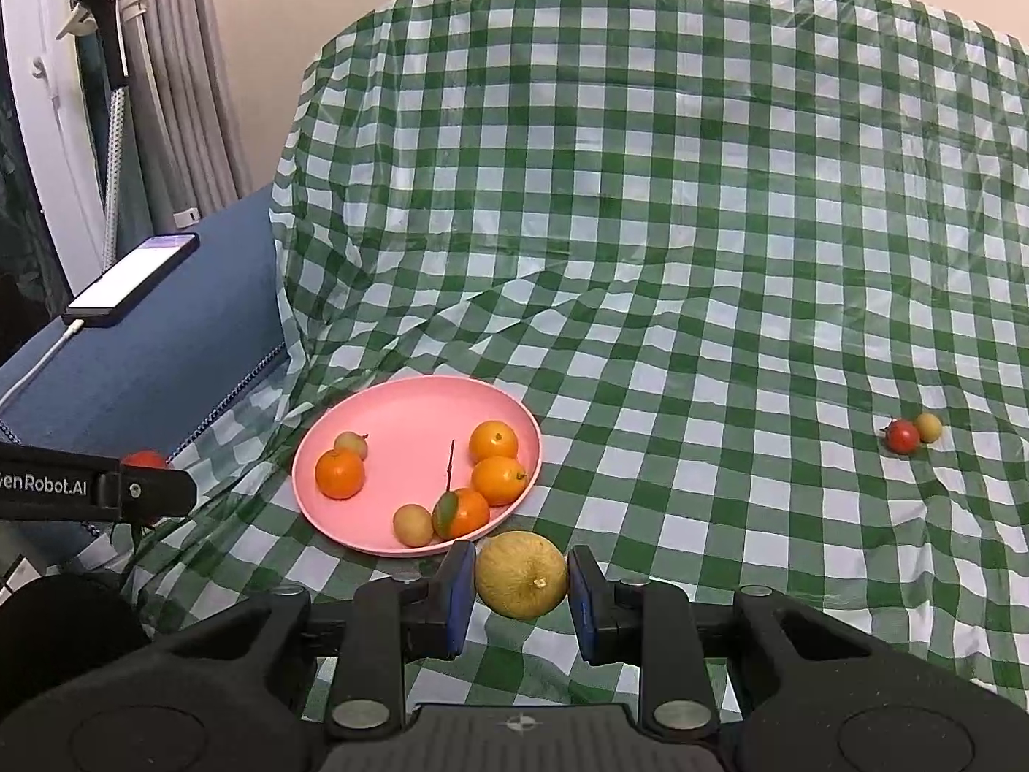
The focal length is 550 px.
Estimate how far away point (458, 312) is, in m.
0.594
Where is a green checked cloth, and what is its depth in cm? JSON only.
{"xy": [712, 246], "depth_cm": 61.3}
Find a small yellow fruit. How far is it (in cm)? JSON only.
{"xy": [927, 426], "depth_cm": 41.5}
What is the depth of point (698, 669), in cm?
6.8
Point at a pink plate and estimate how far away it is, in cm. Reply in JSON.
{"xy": [412, 414], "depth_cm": 48.4}
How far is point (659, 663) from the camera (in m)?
0.070
